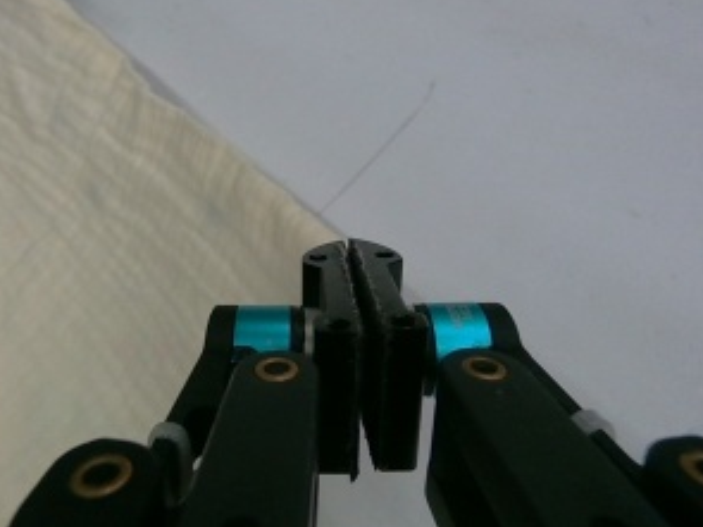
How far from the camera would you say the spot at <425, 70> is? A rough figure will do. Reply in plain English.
About 22 cm from the camera.
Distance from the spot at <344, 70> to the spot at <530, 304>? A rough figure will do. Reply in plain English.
I get 13 cm.
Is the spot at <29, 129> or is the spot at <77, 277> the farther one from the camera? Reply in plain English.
The spot at <29, 129>.
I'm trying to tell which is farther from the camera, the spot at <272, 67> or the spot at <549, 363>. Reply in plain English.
It would be the spot at <272, 67>.
